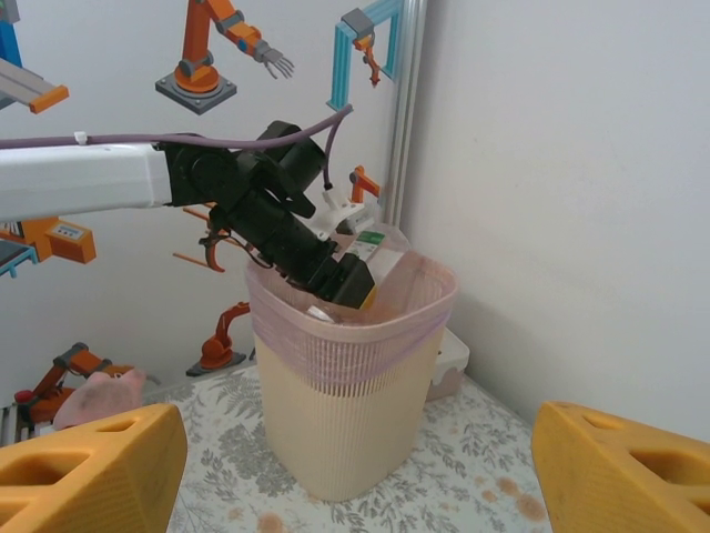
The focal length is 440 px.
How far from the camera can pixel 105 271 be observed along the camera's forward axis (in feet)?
2.352

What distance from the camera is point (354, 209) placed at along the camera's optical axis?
0.526 meters

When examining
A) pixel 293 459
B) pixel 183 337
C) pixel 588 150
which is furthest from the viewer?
pixel 183 337

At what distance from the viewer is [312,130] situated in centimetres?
45.9

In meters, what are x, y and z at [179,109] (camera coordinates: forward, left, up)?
(0.687, 0.280, 0.247)

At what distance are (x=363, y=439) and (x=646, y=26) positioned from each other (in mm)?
647

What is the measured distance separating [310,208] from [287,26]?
0.435 metres

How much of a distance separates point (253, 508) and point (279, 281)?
30.6cm

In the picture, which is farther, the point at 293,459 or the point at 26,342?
the point at 26,342

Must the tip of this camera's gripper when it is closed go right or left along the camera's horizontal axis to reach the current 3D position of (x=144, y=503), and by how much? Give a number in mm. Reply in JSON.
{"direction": "left", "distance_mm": 39}

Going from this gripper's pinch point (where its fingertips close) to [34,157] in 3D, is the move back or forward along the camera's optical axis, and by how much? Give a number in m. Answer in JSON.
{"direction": "forward", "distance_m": 0.239}

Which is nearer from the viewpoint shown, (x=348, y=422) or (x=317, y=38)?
(x=348, y=422)

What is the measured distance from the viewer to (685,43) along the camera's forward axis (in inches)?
21.08

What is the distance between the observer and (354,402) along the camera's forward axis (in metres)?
0.512

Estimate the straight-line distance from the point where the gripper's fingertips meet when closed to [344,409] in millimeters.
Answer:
443

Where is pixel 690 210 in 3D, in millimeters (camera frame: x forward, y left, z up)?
(554, -428, 71)

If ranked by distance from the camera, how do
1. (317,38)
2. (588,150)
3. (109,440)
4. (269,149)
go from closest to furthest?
(109,440), (269,149), (588,150), (317,38)

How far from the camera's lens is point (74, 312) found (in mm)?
714

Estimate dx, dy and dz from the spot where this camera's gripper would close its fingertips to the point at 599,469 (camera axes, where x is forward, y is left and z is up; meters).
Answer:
(-0.024, -0.039, 0.001)

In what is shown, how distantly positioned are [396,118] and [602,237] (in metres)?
0.457

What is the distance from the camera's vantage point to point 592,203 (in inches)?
25.99

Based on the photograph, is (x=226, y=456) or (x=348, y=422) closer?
(x=348, y=422)

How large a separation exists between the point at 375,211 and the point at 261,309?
505 millimetres

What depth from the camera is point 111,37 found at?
1.986 feet

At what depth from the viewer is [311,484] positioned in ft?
1.962

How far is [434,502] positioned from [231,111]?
68.3cm

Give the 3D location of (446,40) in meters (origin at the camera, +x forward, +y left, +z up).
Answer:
(0.856, -0.178, 0.443)
